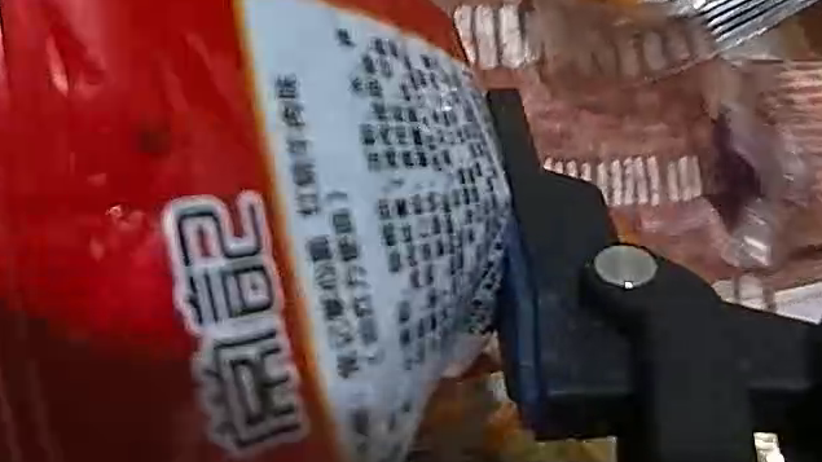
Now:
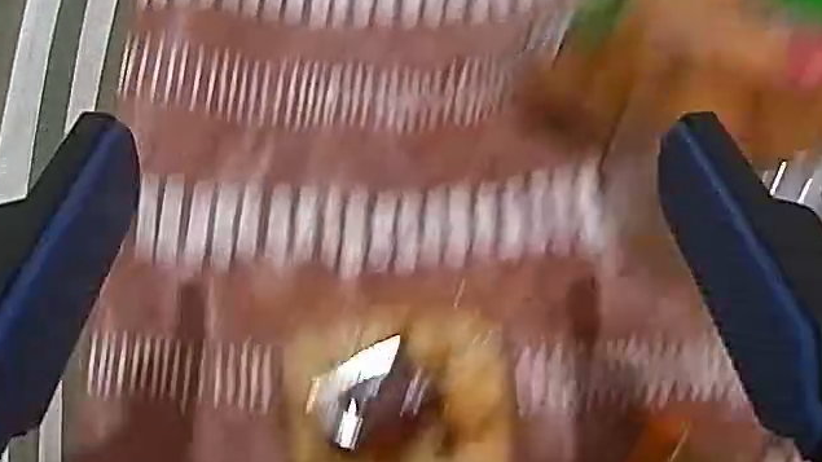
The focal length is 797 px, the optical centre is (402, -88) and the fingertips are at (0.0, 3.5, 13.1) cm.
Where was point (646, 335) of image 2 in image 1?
[566, 151]
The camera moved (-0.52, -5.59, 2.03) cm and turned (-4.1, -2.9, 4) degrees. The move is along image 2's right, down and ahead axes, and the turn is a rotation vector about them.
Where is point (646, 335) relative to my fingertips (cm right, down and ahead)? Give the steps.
Same point in image 1: (566, 151)
Lens distortion: too large to triangulate
Estimated depth ~ 15.6 cm
Right of the camera ~ 5.5 cm
Down from the camera ~ 9.6 cm
From the fingertips = (right, down, depth) - fingertips = (5.5, 9.6, 15.6) - (0.0, 3.5, 13.1) = (5.5, 6.1, 2.5) cm
Would the fingertips close on that exact spot? no
